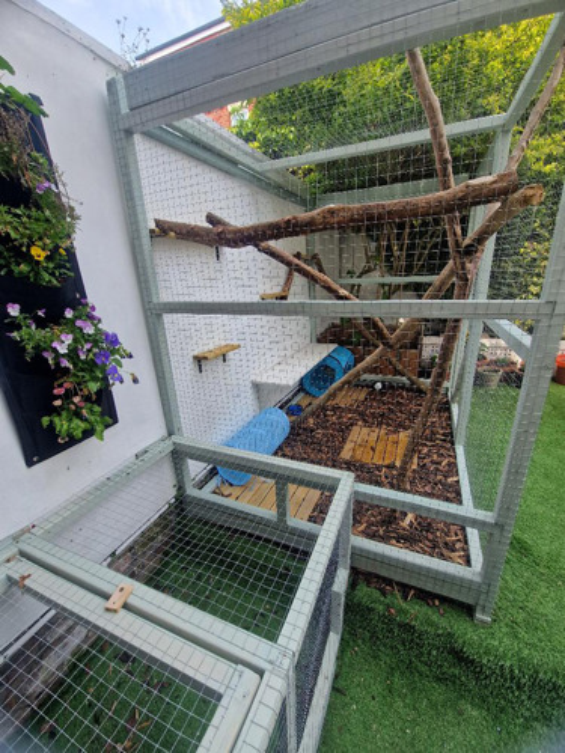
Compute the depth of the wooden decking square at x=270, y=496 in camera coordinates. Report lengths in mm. 2220mm
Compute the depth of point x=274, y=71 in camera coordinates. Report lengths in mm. 1261mm
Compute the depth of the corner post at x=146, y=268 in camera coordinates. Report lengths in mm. 1676mm
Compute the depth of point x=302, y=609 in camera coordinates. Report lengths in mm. 1001mm
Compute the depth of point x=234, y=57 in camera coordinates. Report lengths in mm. 1293mm
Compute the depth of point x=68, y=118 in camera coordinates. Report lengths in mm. 1424mm
